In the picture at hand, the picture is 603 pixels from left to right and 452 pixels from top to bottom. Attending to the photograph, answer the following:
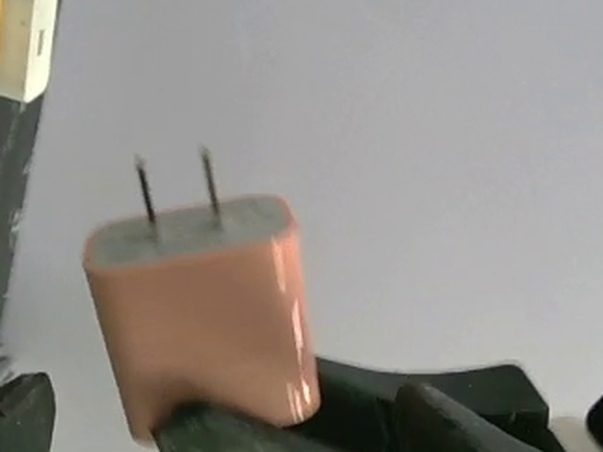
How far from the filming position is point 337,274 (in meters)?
0.721

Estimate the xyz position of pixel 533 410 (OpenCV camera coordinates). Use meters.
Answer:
(0.068, 0.055, 0.216)

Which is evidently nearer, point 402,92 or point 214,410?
point 214,410

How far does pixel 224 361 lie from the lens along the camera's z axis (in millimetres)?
140

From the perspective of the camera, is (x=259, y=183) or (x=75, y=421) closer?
(x=259, y=183)

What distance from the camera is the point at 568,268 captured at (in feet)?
2.361

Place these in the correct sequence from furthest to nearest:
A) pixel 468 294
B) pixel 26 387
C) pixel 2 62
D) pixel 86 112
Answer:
pixel 468 294
pixel 86 112
pixel 2 62
pixel 26 387

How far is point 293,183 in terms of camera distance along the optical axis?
70.0 centimetres

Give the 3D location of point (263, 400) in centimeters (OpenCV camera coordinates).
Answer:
(-0.8, 3.5, 14.4)

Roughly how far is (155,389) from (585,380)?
696mm

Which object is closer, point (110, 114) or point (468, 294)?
point (110, 114)

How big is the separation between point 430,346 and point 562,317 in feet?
0.426

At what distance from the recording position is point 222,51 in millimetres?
671

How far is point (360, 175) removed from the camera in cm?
69.9

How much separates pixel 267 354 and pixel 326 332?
23.58 inches

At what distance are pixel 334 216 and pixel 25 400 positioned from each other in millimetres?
588

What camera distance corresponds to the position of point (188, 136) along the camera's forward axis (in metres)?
0.687

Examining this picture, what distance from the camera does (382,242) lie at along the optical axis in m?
0.714

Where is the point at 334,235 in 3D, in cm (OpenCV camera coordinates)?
(3.0, 1.0, 71.1)

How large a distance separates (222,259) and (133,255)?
0.017 meters

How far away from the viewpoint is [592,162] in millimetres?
697

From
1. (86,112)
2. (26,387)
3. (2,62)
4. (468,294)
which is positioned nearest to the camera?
(26,387)

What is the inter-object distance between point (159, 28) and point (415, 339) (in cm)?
38.6
